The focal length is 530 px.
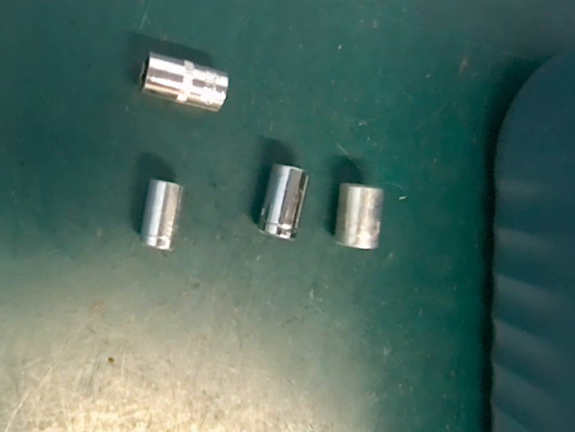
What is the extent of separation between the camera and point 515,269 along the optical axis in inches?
8.00

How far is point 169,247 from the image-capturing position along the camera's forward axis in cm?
16.1

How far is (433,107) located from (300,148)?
2.00 inches

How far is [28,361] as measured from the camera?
5.86 inches

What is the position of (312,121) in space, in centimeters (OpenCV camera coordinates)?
(0.7, -2.9, 17.6)

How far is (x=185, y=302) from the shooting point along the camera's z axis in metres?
0.168

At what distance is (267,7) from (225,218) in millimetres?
63

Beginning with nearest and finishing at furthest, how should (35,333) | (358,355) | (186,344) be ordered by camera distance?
(35,333)
(186,344)
(358,355)

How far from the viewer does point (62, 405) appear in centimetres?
15.6

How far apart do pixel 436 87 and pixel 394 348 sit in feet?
0.281

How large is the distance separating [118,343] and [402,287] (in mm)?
100

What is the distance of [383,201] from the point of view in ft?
0.587

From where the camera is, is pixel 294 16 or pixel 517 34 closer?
pixel 294 16

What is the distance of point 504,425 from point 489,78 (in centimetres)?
11.3

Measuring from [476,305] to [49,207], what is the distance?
156 millimetres

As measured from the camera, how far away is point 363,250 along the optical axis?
19.3 cm

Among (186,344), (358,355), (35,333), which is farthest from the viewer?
(358,355)

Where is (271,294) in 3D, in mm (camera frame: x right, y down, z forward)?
(-7, 24, 181)

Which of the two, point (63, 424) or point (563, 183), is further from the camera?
point (563, 183)

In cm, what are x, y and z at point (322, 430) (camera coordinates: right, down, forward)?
(0.9, 6.7, 19.9)

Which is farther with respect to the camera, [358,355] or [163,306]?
[358,355]

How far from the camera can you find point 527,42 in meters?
0.207

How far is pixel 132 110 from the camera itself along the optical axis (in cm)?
14.9
